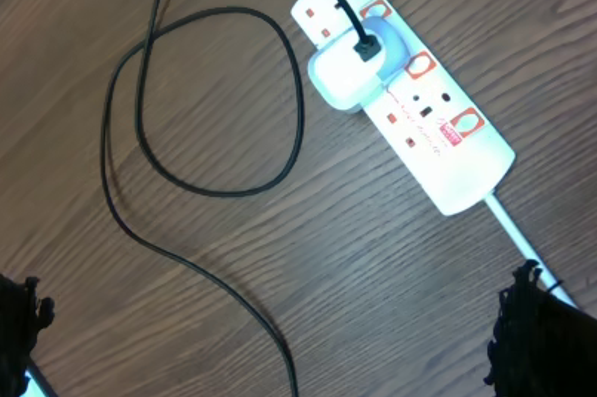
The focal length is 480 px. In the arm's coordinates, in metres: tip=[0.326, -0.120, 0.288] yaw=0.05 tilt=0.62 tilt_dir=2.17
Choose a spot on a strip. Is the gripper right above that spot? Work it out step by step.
Strip: at (430, 119)
Where the gripper would land: (404, 207)
Offset right in the image: about 0.021 m
Offset up in the image: about 0.065 m
Image right, in the arm's axes = (cos(yaw), sin(yaw)) = (cos(0.05), sin(0.05)) = (0.999, 0.050)
Image up, in the arm's axes = (-sin(yaw), cos(yaw)) = (-0.050, 0.999)
Move = offset right * image right + offset up * image up = 0.021 * (0.999, 0.050) + 0.065 * (-0.050, 0.999) = (0.018, 0.066) m
Goal = tip + move = (0.326, -0.120) + (0.018, 0.066) = (0.344, -0.054) m
Distance to move = sqrt(0.018^2 + 0.066^2) = 0.068 m
Lined up (within 0.02 m)? 0.068 >= 0.02, so no
